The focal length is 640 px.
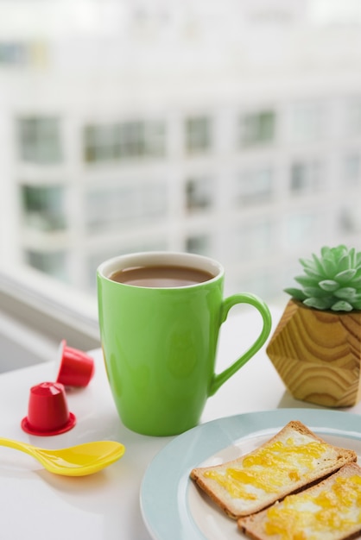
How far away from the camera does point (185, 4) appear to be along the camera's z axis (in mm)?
7508

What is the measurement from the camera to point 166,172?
10539mm

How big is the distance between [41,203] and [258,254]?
518cm

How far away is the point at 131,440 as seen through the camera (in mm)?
543

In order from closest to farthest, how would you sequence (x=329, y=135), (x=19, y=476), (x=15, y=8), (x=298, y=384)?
(x=19, y=476) → (x=298, y=384) → (x=15, y=8) → (x=329, y=135)

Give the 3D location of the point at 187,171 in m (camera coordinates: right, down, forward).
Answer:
(0.12, -1.58, 10.22)

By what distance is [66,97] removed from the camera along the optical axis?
934 centimetres

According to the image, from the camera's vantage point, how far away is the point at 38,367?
0.69 m

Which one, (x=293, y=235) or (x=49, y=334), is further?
(x=293, y=235)

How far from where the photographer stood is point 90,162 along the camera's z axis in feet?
32.2

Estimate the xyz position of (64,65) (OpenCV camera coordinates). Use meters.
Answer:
(-1.53, -2.70, 8.41)

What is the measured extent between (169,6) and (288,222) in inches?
202

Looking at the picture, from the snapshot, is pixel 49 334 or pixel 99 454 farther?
pixel 49 334

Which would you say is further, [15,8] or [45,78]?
[45,78]

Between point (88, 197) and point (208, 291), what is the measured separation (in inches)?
382

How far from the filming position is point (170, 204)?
1056 centimetres

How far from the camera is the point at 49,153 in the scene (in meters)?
9.16

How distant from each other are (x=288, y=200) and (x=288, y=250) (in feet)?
5.42

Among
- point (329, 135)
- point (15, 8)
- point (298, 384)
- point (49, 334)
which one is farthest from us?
point (329, 135)

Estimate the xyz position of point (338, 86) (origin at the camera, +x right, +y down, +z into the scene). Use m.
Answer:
(2.43, -2.83, 9.85)

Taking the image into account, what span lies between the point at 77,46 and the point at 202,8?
1.63 metres

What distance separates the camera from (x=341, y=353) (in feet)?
1.88

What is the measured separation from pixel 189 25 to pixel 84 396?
821cm
